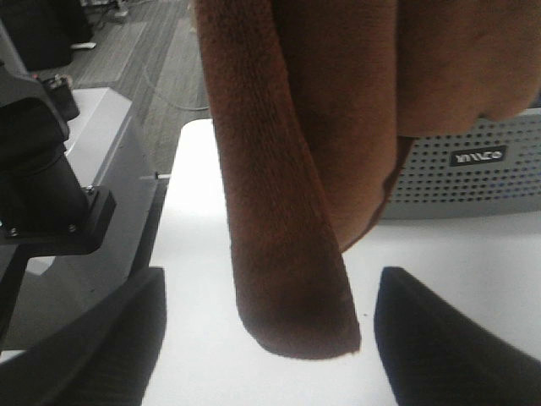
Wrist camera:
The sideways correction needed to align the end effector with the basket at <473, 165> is two hundred twenty-three millimetres right.
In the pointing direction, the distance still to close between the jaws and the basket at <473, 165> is three hundred twenty-seven millimetres.
